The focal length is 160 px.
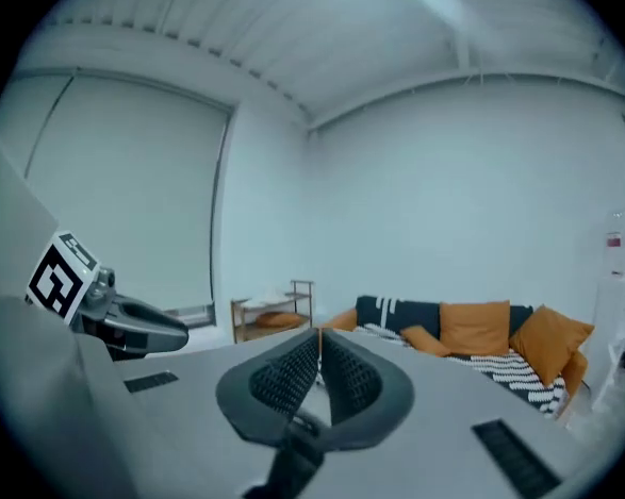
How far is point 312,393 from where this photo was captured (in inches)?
47.02

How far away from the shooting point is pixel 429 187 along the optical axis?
4.616 feet

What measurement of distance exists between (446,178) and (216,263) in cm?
247.2

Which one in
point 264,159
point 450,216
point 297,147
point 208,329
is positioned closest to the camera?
point 450,216

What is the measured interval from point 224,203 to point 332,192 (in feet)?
4.610

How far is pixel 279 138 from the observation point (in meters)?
1.946

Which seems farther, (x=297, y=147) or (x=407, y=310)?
(x=297, y=147)

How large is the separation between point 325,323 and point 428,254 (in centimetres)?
121.3

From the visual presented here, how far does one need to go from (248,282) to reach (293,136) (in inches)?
84.09

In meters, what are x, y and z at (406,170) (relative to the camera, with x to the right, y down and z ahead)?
(1.048, -0.887, 1.563)

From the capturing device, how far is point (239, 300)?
149.9 centimetres

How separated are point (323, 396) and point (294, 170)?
2.648 metres

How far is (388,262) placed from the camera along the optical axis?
1672 millimetres

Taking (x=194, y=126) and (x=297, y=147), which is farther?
(x=297, y=147)

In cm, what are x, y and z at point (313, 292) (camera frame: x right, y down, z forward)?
(1.4, 60.8, 227.1)

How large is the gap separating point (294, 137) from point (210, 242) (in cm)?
189.5

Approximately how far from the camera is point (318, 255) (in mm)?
2269

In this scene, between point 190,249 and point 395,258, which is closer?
point 190,249

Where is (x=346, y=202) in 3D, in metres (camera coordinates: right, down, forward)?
(0.442, -0.611, 2.040)

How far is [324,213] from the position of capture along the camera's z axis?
2.251 m

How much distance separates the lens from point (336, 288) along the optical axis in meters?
2.058

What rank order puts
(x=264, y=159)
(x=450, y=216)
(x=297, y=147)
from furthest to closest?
(x=297, y=147) > (x=264, y=159) > (x=450, y=216)

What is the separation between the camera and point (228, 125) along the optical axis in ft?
5.218
